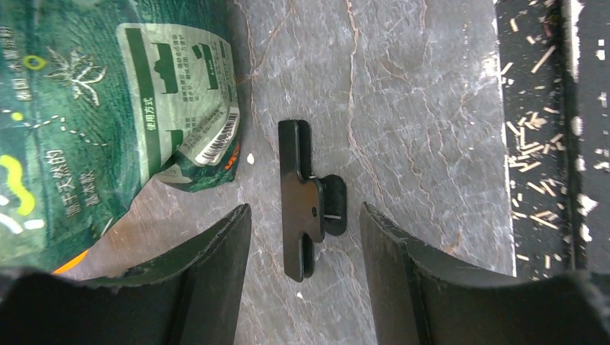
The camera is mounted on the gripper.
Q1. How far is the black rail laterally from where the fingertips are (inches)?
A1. Right by 4.0 inches

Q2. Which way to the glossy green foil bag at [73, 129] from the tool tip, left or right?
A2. Left

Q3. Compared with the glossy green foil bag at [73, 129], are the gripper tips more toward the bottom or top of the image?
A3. Bottom

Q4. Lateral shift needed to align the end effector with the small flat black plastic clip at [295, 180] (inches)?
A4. Left by 0.3 inches

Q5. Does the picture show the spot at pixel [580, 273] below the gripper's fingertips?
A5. Yes

